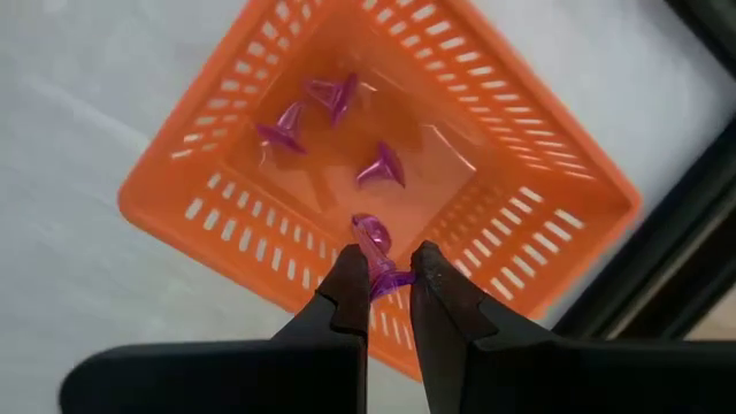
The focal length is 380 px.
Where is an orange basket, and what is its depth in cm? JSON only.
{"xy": [522, 208], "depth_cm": 18.2}
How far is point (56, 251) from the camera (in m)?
0.165
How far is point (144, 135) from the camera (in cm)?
15.6
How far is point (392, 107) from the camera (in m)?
0.167
